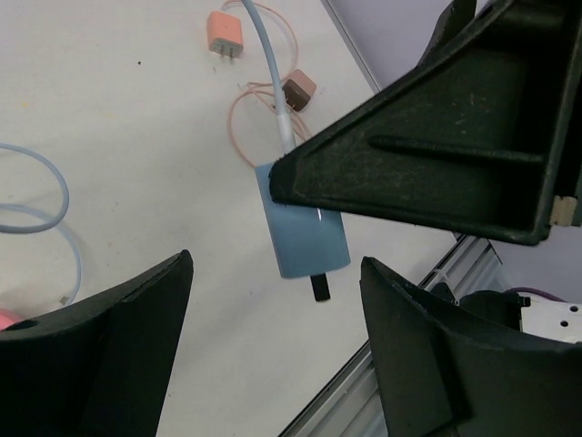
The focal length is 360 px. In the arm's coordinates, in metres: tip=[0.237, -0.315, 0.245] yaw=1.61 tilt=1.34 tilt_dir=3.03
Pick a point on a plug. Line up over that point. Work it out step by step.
Plug: pixel (223, 26)
Where the gripper would land: (275, 263)
Offset right in the picture ≈ 0.020 m (measured in the arm's xy plane; from this camera angle, the point appears left of the landing spot)
Offset up in the picture ≈ 0.362 m
Picture right, in the arm's axes = (cos(yaw), sin(yaw)) = (cos(1.61), sin(1.61)) = (-0.039, 0.999)
Picture up, in the arm's axes = (-sin(yaw), cos(yaw)) = (-0.999, -0.039)
Move = offset right * picture right + offset up * picture up = 0.020 * (-0.039, 0.999) + 0.362 * (-0.999, -0.039) = (-0.362, 0.006) m
Goal = tip + move = (0.237, -0.315) + (-0.362, 0.006) = (-0.125, -0.309) m
Distance to move = sqrt((-0.362)^2 + 0.006^2) = 0.362 m
Lined up before moving (within 0.02 m)? 0.362 >= 0.02, so no
